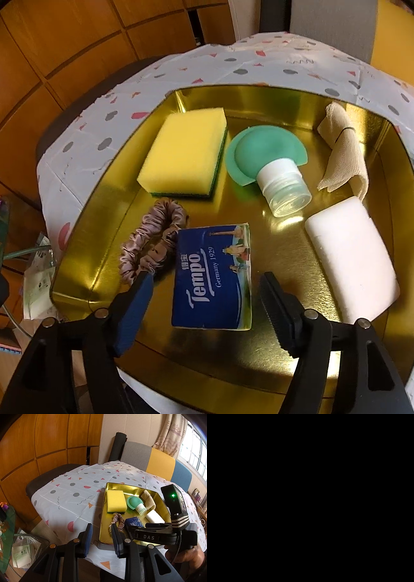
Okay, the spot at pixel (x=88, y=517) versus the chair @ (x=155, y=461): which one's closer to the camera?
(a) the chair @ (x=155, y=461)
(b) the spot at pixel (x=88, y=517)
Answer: (b)
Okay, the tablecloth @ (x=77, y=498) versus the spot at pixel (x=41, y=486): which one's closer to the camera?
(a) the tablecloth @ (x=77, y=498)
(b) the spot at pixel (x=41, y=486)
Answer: (a)
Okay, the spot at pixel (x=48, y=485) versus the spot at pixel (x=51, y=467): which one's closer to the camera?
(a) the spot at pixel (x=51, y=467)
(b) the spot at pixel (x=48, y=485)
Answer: (b)
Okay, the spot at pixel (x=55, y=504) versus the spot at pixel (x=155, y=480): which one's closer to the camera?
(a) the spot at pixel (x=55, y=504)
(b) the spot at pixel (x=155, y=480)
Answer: (a)
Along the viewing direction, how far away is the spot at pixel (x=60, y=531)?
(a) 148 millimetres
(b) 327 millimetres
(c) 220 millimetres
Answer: (c)
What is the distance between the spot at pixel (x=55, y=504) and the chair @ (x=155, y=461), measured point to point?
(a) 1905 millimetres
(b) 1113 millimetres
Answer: (b)
